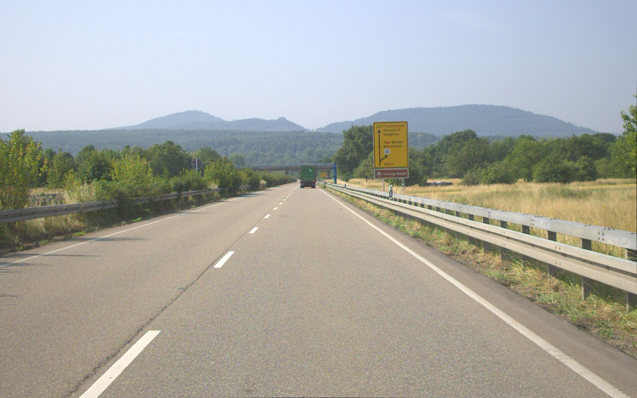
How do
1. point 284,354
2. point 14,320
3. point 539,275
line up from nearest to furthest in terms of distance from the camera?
point 284,354 → point 14,320 → point 539,275

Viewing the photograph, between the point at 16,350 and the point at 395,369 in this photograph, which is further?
the point at 16,350

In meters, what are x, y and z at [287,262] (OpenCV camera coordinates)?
(-0.51, 1.18, 19.99)

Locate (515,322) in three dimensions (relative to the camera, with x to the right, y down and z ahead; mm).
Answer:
(2083, 1331, 11905)

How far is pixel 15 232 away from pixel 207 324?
51.8ft

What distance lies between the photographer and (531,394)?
813 centimetres

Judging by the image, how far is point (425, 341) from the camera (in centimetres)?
1063

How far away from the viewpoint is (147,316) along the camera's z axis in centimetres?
1241

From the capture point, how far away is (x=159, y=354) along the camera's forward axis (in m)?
9.81

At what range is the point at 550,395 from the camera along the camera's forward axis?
8072 mm

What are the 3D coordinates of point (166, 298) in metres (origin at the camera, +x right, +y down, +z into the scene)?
(-1.89, 1.28, 14.29)

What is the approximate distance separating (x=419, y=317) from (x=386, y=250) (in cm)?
1071

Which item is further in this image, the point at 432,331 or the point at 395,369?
the point at 432,331

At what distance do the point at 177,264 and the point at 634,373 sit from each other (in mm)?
11908

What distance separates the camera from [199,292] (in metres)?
14.9

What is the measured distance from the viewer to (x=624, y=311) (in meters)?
12.4

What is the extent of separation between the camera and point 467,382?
847cm

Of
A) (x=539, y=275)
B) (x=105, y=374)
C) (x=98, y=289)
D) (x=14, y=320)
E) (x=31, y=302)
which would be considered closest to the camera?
(x=105, y=374)

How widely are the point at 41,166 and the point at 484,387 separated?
2163 centimetres

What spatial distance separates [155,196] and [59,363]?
39157 mm

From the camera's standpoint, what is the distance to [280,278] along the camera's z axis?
16.9 metres

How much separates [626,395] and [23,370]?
464cm

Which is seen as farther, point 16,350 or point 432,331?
point 432,331
